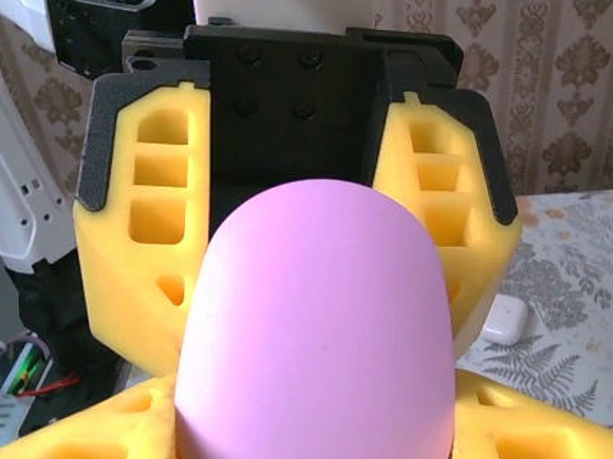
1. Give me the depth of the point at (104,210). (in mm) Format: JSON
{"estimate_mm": 105}
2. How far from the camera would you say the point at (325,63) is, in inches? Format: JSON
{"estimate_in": 5.7}
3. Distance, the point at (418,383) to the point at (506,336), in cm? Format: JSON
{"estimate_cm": 50.5}
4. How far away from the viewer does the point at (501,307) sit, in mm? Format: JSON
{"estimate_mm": 564}
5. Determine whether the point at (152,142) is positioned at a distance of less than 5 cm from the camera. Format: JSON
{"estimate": false}
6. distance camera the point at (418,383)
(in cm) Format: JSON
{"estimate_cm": 7.7}
